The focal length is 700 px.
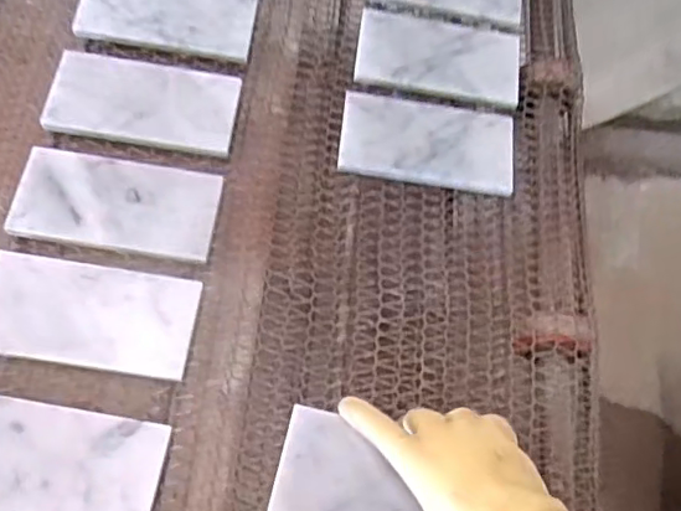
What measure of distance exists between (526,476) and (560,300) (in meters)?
0.229

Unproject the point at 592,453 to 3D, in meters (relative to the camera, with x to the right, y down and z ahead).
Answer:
(0.209, 0.164, 0.569)

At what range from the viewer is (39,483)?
1.510ft

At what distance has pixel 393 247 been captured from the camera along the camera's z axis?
60.7 cm

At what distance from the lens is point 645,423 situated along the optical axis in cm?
136.2

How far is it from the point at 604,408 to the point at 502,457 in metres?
1.045

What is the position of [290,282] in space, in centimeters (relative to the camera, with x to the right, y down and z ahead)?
(-4.0, 2.2, 56.9)

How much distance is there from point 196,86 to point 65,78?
0.111 meters

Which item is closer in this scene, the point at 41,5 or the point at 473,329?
the point at 473,329

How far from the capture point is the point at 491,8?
2.383ft

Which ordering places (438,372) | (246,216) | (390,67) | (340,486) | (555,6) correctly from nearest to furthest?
(340,486) → (438,372) → (246,216) → (390,67) → (555,6)

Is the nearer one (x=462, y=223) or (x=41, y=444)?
(x=41, y=444)

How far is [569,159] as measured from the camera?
70.4cm

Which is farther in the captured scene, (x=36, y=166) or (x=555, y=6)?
(x=555, y=6)

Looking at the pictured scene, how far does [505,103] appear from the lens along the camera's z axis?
2.223 ft

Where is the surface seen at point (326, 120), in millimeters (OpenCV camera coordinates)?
(-13, -126, 664)

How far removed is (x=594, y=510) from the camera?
0.560 m

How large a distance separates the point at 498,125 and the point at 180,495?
1.410ft

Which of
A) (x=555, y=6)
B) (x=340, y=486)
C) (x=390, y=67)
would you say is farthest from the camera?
(x=555, y=6)

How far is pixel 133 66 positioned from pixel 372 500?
16.65 inches

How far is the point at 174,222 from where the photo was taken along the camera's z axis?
56.1cm

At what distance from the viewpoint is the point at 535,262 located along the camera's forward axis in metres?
0.635

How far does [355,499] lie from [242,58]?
41.2 centimetres
